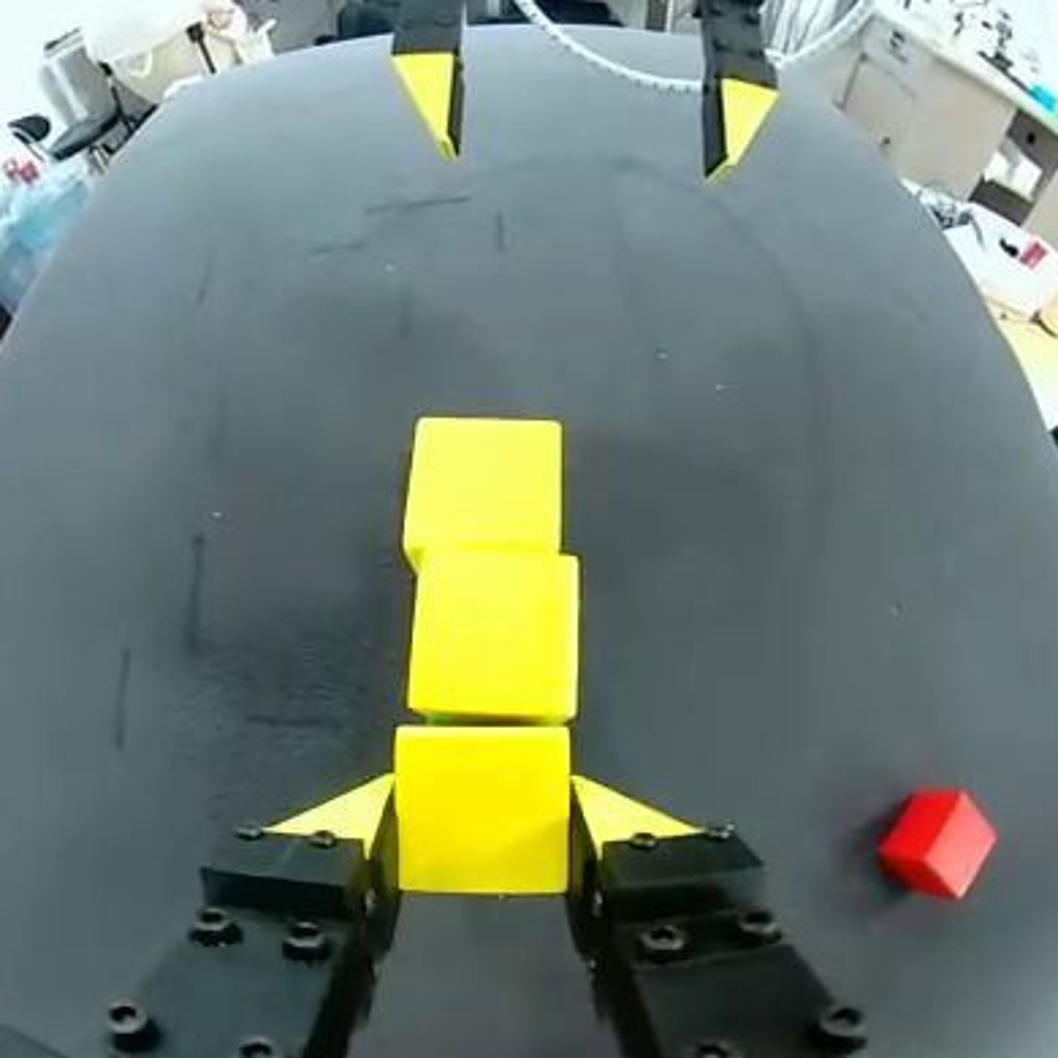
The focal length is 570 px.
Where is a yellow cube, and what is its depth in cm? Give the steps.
Location: (489, 476)
Opposite edges: (408, 493), (560, 493)
Apparent span = 560 - 408 = 152 px
Physical span ≈ 3.0 cm
Depth = focal length * physical span / apparent span = 570 * 3.0 / 152 = 11.2 cm
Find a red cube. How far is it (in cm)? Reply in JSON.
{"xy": [923, 834], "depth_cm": 14.0}
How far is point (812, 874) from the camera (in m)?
0.158
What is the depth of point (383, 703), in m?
0.187
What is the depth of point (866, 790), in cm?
16.6
